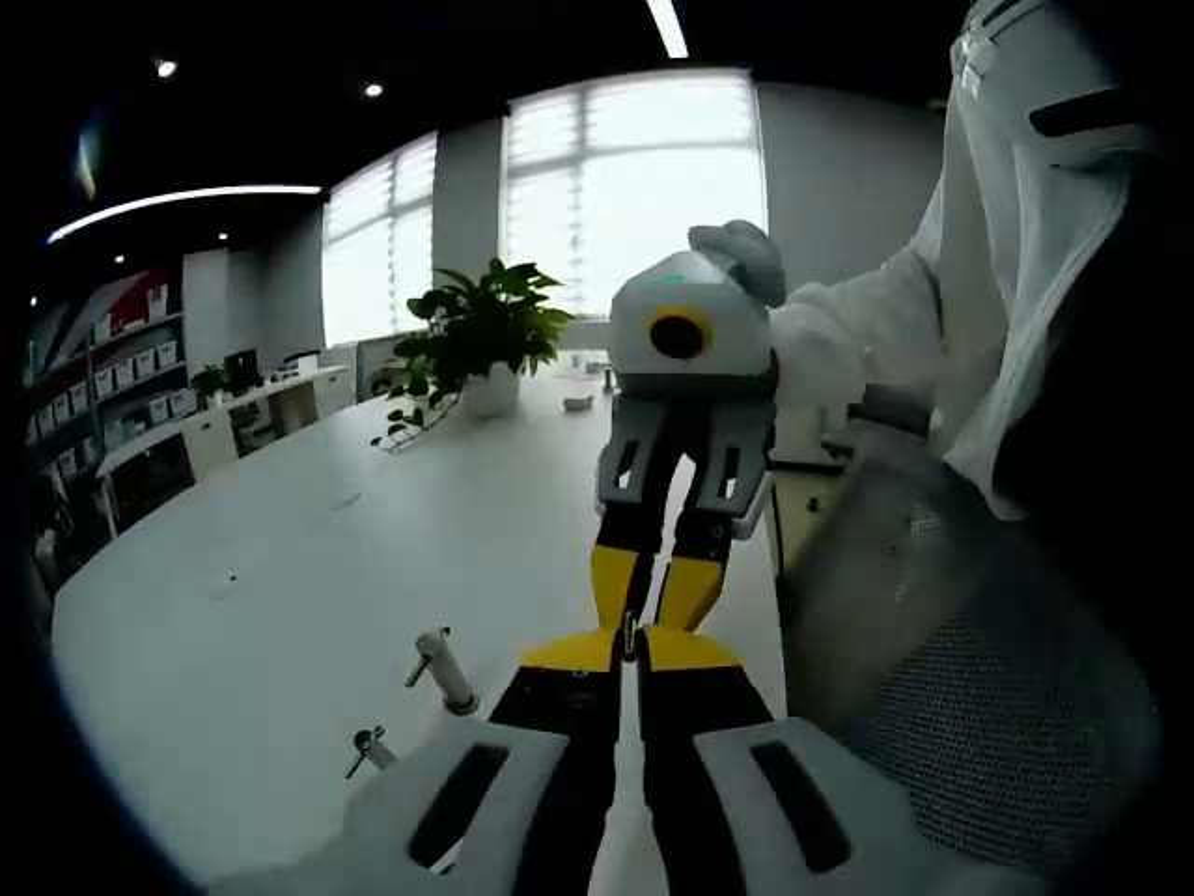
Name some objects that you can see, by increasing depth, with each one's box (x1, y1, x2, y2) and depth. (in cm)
- white cylinder with metal pin: [407, 627, 479, 715], 20.6 cm
- green potted plant: [388, 258, 573, 439], 77.4 cm
- window blind: [504, 69, 767, 317], 209.3 cm
- window blind: [323, 134, 437, 347], 258.3 cm

